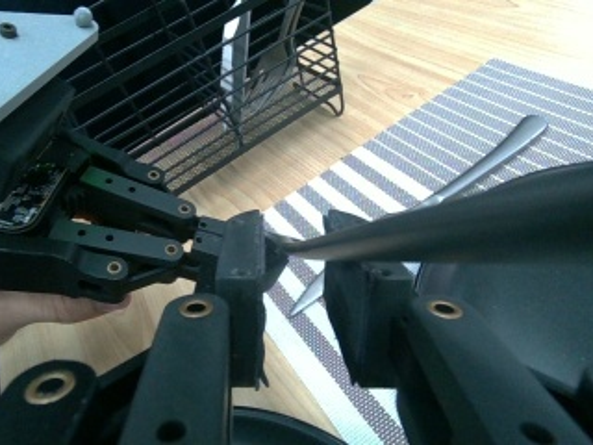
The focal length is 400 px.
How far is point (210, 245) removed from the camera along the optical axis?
0.168m

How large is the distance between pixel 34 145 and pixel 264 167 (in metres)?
0.235

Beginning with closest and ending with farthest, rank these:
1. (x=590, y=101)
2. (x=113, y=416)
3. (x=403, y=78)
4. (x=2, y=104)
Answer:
(x=113, y=416)
(x=2, y=104)
(x=590, y=101)
(x=403, y=78)

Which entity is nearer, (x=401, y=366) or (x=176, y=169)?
(x=401, y=366)

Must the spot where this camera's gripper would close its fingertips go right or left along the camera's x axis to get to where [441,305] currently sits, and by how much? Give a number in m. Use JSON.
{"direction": "right", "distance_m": 0.029}

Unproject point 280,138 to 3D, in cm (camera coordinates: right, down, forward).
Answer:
(-1.5, -7.7, 36.9)

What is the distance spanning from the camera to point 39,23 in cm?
11.7

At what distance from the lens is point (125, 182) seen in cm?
17.4

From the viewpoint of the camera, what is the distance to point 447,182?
11.65 inches

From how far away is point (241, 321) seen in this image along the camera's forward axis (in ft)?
0.249

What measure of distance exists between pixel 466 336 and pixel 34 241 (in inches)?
5.37

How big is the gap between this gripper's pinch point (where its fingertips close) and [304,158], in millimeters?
241

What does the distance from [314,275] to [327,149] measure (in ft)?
0.409

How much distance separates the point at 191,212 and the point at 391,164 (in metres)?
0.188

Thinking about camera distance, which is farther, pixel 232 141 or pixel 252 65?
pixel 232 141

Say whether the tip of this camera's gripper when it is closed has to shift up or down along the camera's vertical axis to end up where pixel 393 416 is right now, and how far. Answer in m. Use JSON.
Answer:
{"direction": "down", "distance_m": 0.090}

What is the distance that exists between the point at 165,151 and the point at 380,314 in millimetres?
355

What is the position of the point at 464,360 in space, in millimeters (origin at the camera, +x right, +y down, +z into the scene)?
(24, 20, 61)

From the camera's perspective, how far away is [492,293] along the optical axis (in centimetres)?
22.9

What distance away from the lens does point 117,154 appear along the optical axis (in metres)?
0.184

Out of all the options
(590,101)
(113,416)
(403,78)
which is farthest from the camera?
(403,78)

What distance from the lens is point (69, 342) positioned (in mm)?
276

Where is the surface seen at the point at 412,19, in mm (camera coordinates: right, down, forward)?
(124, -220, 448)

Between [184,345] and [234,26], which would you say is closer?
[184,345]

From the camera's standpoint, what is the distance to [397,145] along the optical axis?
329 mm

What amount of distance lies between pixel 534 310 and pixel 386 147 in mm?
162

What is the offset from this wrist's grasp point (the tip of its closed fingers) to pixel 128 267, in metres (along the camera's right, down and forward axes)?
(-0.061, 0.009, 0.033)
